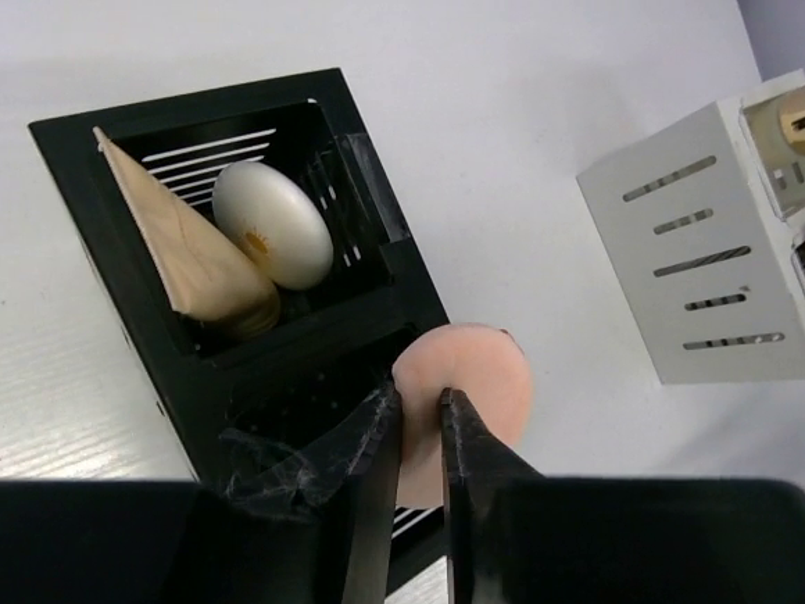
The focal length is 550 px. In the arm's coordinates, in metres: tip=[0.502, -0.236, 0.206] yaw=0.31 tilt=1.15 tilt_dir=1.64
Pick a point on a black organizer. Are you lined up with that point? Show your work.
Black organizer: pixel (289, 382)
Going straight down, the gripper lands at: (419, 399)
Gap right in the image ≈ -0.024 m
Gap up in the image ≈ 0.009 m
Image right, in the arm's axes = (cos(yaw), sin(yaw)) = (cos(0.31), sin(0.31)) = (0.952, 0.305)
Image up, in the arm's axes = (-sin(yaw), cos(yaw)) = (-0.305, 0.952)
Move = gap right × image right + gap up × image up = -0.024 × (0.952, 0.305) + 0.009 × (-0.305, 0.952) = (-0.026, 0.001) m
Goal = tip + move = (0.502, -0.236) + (-0.026, 0.001) = (0.476, -0.235) m
Length of the move = √((-0.026)² + 0.001²) = 0.026 m
Lined up (within 0.02 m)? 0.026 ≥ 0.02, so no
